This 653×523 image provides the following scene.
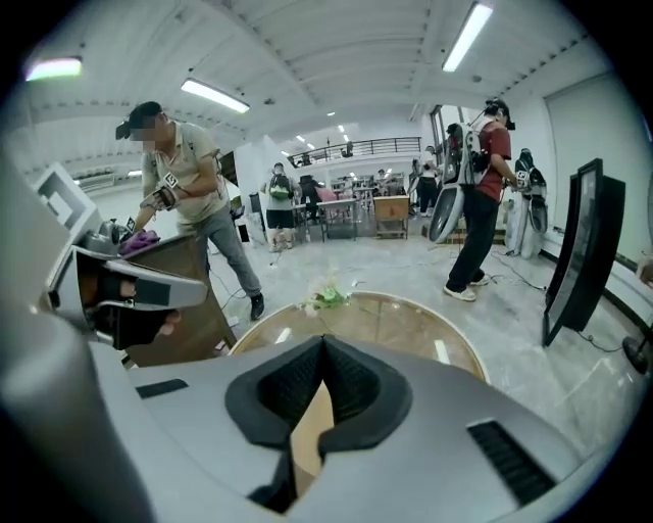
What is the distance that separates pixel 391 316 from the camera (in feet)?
1.426

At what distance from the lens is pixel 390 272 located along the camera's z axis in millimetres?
1543

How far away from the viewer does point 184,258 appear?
1.777 feet

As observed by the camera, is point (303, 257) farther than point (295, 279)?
Yes

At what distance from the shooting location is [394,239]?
261.1 centimetres

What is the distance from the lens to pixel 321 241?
3.033 meters

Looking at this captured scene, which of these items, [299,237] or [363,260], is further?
[299,237]

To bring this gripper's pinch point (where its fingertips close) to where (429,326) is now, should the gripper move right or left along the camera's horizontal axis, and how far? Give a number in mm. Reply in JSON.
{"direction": "right", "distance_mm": 307}

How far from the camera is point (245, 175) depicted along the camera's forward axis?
336.1 cm

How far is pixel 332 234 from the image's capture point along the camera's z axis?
3.187 meters

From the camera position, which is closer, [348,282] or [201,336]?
[201,336]

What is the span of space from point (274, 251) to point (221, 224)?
185.0 cm

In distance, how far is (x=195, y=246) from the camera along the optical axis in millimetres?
586

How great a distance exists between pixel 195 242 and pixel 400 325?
34.67 inches

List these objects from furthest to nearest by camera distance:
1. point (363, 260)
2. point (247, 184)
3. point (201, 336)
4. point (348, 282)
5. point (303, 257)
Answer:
point (247, 184), point (303, 257), point (363, 260), point (348, 282), point (201, 336)

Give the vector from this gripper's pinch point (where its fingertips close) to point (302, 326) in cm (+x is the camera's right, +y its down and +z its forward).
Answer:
(-6.0, 16.6, 35.7)

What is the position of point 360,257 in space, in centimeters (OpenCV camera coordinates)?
(49.0, 0.4, 200.7)

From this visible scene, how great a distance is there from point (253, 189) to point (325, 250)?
261.7 cm

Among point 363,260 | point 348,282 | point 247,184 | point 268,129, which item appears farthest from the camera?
point 247,184

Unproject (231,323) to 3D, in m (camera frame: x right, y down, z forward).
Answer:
(-0.759, 0.539, 1.096)

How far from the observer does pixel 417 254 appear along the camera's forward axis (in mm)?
1856

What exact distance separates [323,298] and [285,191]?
2.336 meters

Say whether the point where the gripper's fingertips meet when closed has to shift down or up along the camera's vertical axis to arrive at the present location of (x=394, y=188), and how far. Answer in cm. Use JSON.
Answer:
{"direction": "up", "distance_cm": 175.9}

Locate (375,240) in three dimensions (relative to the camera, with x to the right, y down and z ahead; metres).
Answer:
(0.932, -0.304, 2.655)

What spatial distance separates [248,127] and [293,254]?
10.273 feet

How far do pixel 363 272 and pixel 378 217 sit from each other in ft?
4.581

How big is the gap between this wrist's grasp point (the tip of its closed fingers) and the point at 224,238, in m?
1.126
